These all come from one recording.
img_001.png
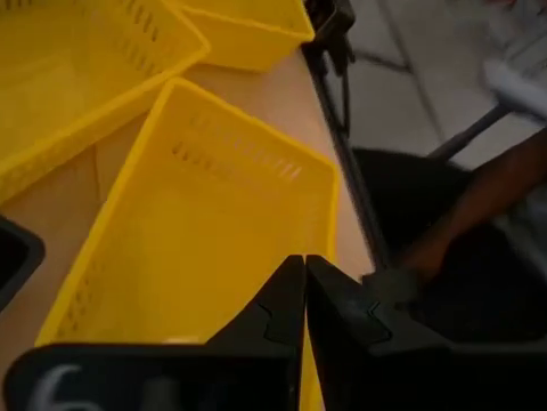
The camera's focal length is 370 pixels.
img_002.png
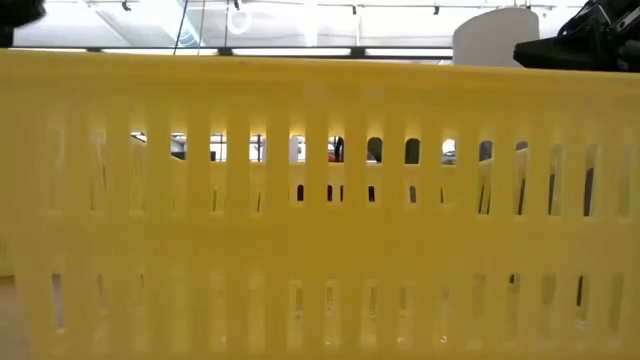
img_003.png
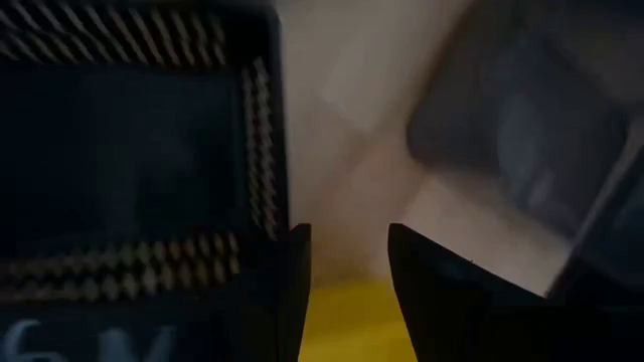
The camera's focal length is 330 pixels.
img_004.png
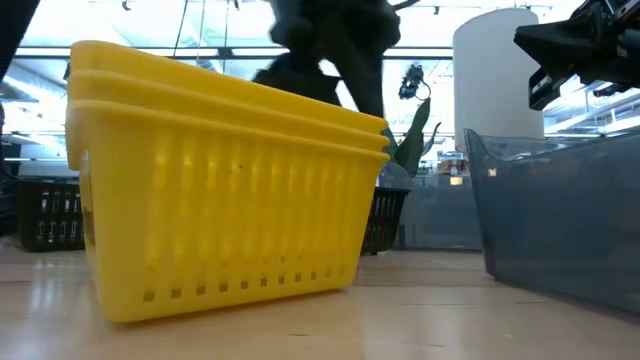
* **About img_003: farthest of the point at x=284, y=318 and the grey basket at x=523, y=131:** The grey basket at x=523, y=131.
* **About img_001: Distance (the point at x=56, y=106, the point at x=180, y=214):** 9.8 cm.
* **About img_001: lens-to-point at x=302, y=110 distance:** 33.9 cm.
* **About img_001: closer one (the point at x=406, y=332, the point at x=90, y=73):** The point at x=406, y=332.
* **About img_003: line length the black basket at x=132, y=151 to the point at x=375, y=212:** 13.8 cm.
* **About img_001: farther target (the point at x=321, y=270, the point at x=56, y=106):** The point at x=56, y=106.
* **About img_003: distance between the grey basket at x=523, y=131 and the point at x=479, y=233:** 8.1 cm.
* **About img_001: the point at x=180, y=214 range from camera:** 23.5 cm.
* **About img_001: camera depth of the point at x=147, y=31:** 25.3 cm.
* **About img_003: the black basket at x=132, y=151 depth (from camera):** 15.6 cm.
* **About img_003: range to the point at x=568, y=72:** 23.9 cm.
